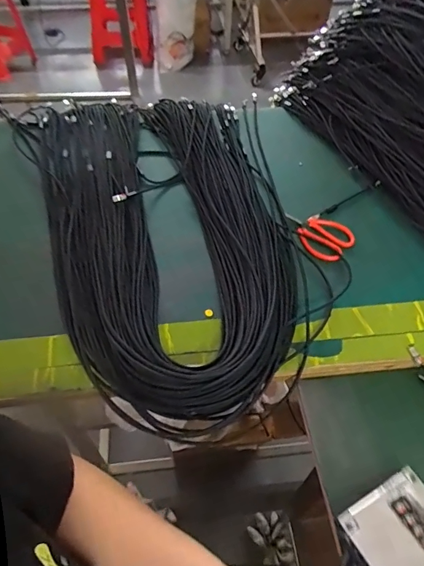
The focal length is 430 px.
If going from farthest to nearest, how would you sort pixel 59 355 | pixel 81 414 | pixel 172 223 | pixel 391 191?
pixel 81 414
pixel 391 191
pixel 172 223
pixel 59 355

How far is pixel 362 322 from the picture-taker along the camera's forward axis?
560 mm

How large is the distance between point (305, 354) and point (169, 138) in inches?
20.05

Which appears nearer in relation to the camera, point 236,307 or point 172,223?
point 236,307

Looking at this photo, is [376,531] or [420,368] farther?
[420,368]

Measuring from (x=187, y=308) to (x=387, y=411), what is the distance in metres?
0.293

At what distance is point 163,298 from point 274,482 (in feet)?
2.800

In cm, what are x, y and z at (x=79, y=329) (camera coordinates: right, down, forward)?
(-17.0, 6.0, 54.7)

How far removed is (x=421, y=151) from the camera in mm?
677

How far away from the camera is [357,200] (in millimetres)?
710

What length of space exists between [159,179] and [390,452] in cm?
55.2

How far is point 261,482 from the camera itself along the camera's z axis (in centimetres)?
119.5

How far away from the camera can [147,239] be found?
62.5 centimetres

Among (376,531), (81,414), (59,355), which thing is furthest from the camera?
(81,414)

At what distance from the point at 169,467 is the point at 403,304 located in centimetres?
83.0

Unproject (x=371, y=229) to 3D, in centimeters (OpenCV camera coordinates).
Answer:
(25.4, -8.5, 67.9)

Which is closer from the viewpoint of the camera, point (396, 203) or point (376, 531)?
point (376, 531)

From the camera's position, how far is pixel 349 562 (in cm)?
40.0

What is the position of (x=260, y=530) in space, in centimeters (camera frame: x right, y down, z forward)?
(12.8, 64.4, 111.3)

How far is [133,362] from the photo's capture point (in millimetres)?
471

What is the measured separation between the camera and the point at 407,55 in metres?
0.742

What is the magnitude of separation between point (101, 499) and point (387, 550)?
0.272 meters

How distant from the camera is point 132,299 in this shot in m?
0.544
